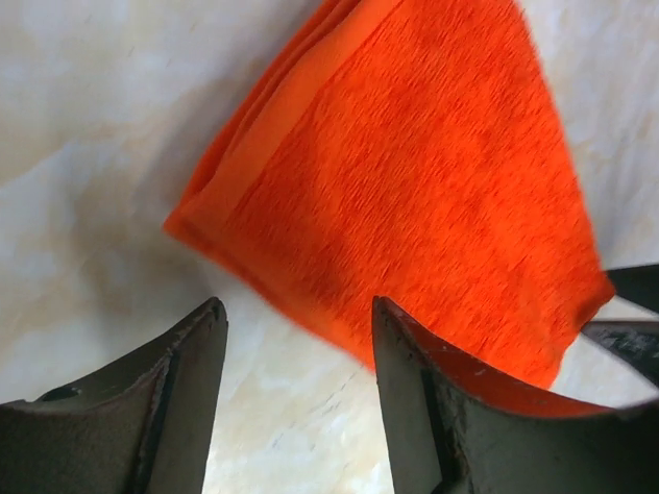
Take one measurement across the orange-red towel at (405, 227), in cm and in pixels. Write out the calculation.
True size ≈ 15.0 cm
Edge pixels: (328, 340), (531, 47)
Size in the image = √((531 - 328)² + (340 - 47)²) = 356 px
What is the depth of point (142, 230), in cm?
13.2
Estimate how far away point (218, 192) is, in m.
0.137
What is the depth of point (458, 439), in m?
0.069
